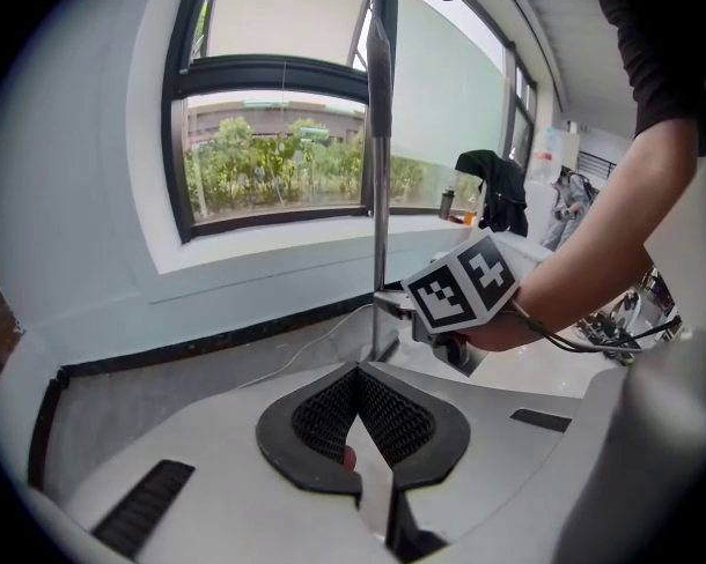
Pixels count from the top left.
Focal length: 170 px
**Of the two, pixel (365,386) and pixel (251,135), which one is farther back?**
Depth comparison of pixel (365,386) and pixel (251,135): the farther is pixel (251,135).

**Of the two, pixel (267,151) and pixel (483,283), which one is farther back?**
Depth comparison of pixel (267,151) and pixel (483,283): the farther is pixel (267,151).

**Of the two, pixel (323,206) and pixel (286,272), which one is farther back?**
Depth comparison of pixel (323,206) and pixel (286,272): the farther is pixel (323,206).

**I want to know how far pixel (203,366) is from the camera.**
Pixel (203,366) is at a depth of 51.5 centimetres.

